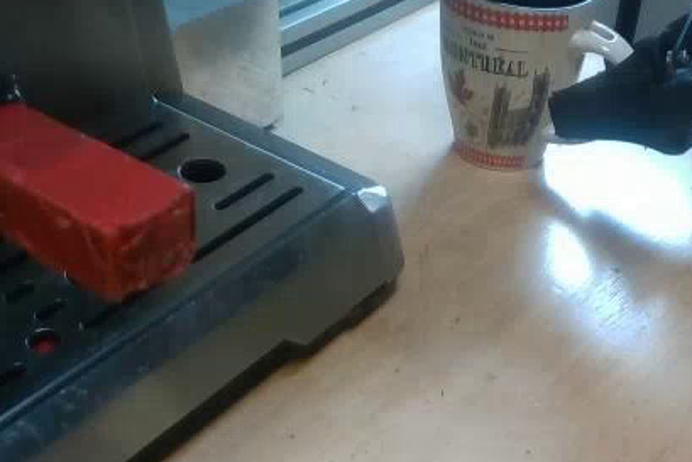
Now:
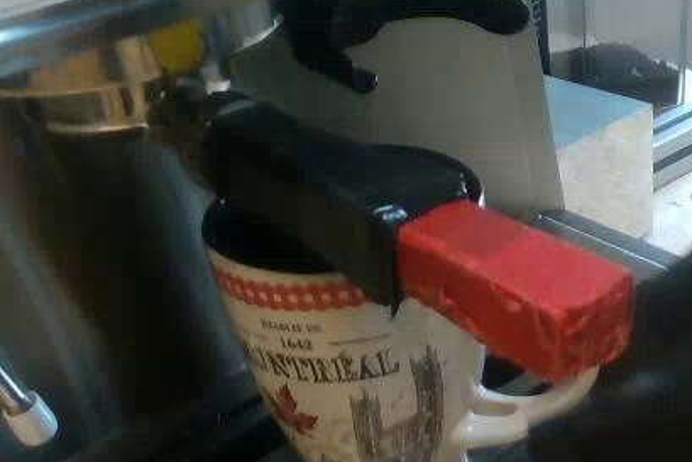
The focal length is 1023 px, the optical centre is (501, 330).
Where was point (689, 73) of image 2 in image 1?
out of view
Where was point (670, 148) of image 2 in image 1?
[302, 30]
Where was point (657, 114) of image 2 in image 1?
out of view
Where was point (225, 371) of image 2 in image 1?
out of view
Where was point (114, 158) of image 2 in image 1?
out of view
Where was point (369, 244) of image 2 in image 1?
out of view
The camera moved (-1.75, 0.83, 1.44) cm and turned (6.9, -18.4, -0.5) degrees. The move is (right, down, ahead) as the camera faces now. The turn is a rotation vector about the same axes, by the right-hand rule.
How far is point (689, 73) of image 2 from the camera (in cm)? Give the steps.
Same point in image 1: out of view, so can't triangulate
Depth: about 74.9 cm
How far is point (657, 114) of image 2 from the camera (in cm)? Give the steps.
Same point in image 1: out of view, so can't triangulate
Depth: about 68.1 cm
